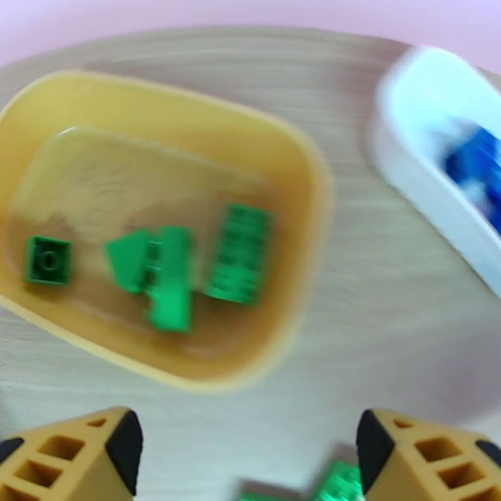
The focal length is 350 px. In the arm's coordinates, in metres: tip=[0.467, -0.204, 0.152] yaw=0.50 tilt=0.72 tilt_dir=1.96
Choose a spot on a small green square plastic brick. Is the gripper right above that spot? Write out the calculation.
Small green square plastic brick: pixel (45, 255)
Spot straight below the gripper: (235, 391)
Error right in the picture ≈ -0.130 m
Error up in the picture ≈ 0.078 m
Picture right, in the arm's axes = (cos(yaw), sin(yaw)) = (cos(0.50), sin(0.50)) = (0.878, 0.479)
Picture up, in the arm's axes = (-sin(yaw), cos(yaw)) = (-0.479, 0.878)
Move = error right × picture right + error up × picture up = -0.130 × (0.878, 0.479) + 0.078 × (-0.479, 0.878) = (-0.152, 0.006) m
Goal = tip + move = (0.467, -0.204) + (-0.152, 0.006) = (0.315, -0.198) m
Distance to move = √((-0.152)² + 0.006²) = 0.152 m
Lined up (within 0.02 m)? 0.152 ≥ 0.02, so no
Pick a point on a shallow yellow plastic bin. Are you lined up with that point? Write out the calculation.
Shallow yellow plastic bin: pixel (91, 157)
Spot straight below the gripper: (235, 391)
Error right in the picture ≈ -0.113 m
Error up in the picture ≈ 0.162 m
Picture right, in the arm's axes = (cos(yaw), sin(yaw)) = (cos(0.50), sin(0.50)) = (0.878, 0.479)
Picture up, in the arm's axes = (-sin(yaw), cos(yaw)) = (-0.479, 0.878)
Move = error right × picture right + error up × picture up = -0.113 × (0.878, 0.479) + 0.162 × (-0.479, 0.878) = (-0.177, 0.088) m
Goal = tip + move = (0.467, -0.204) + (-0.177, 0.088) = (0.290, -0.116) m
Distance to move = √((-0.177)² + 0.088²) = 0.198 m
Lined up (within 0.02 m)? 0.198 ≥ 0.02, so no
